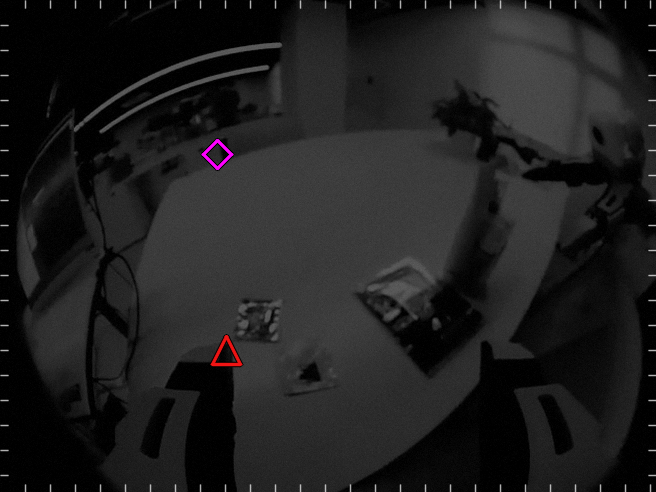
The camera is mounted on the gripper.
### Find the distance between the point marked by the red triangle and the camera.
The point marked by the red triangle sits about 0.088 m away.

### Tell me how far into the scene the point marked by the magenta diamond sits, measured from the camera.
Approximately 1.677 m.

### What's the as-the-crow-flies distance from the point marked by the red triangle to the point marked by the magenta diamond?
The distance is about 2.231 m.

